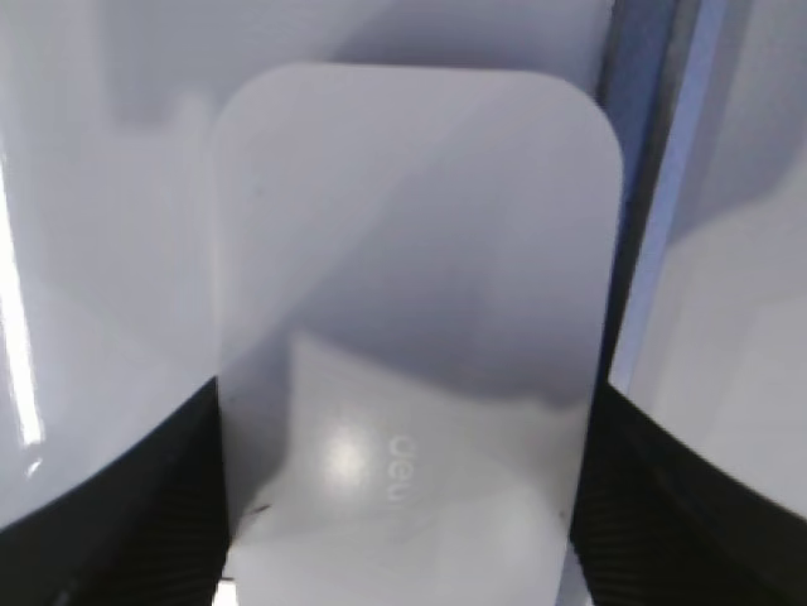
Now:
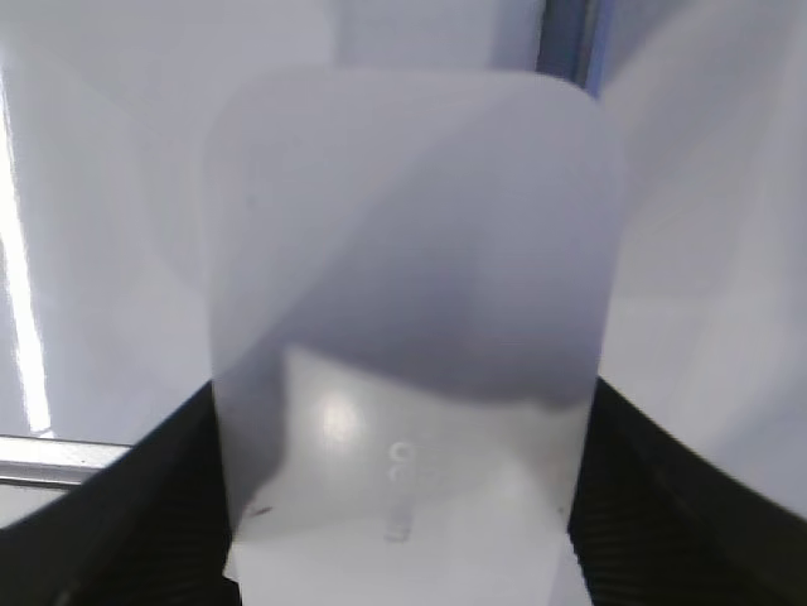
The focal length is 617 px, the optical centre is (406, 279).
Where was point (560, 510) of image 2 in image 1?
moved
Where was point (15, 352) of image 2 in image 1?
out of view
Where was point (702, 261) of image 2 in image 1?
out of view
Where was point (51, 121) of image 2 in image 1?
out of view
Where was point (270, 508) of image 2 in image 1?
moved
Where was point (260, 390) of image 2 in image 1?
moved
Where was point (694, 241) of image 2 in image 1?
out of view
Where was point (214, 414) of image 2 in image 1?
on the gripper
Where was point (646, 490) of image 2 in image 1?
on the gripper
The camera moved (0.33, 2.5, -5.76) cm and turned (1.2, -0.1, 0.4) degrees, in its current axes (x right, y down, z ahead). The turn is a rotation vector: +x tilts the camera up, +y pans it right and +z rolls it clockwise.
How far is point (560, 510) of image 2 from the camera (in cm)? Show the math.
In image 1: it moved, so can't triangulate
Estimated depth ≈ 11.7 cm
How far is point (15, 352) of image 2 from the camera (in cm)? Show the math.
In image 1: out of view, so can't triangulate
Estimated depth ≈ 21.7 cm
